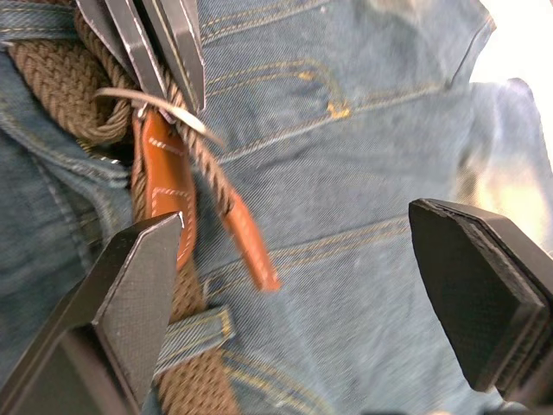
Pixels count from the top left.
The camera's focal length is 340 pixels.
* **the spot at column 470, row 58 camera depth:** 35.9 centimetres
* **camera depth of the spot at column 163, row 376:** 13.5 centimetres
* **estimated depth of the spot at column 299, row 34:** 23.5 centimetres
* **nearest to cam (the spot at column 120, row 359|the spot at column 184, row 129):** The spot at column 120, row 359
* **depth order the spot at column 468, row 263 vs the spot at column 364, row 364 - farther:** The spot at column 364, row 364
